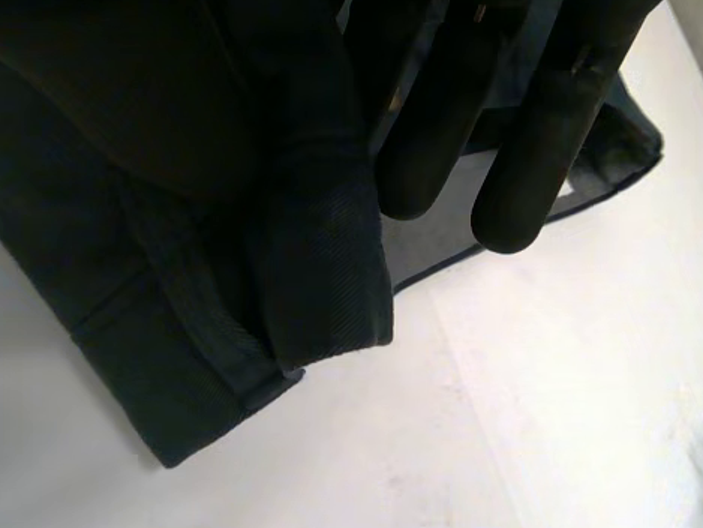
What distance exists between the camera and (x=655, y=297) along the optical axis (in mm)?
361

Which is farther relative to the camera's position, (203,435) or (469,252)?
(469,252)

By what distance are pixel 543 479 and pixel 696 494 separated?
135 millimetres

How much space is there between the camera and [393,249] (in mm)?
219

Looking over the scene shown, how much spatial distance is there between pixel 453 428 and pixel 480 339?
4.1 centimetres

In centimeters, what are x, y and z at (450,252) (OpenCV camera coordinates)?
(4.0, -0.5, 24.1)

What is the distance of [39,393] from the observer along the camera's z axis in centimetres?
13.5

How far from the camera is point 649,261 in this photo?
14.63 inches

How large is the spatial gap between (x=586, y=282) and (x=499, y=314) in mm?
82

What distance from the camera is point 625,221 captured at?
36.7cm

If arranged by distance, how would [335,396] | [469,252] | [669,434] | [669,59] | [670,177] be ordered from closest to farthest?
[335,396] < [469,252] < [669,434] < [670,177] < [669,59]

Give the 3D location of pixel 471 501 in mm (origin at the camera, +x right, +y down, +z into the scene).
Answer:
(42, 83, 214)

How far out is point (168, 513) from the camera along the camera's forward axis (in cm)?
14.6

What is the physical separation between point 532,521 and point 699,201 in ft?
1.15

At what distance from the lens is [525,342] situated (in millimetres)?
262

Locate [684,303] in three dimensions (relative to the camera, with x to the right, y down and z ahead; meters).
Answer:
(0.213, 0.025, 0.388)

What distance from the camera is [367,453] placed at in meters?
0.19

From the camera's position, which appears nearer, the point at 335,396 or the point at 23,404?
the point at 23,404

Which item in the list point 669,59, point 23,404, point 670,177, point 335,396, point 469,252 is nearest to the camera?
point 23,404

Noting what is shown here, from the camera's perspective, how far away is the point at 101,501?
13.7 centimetres

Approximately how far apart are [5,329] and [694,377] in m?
0.37

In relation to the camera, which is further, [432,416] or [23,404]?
[432,416]

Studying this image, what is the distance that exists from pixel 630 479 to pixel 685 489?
5.4 centimetres
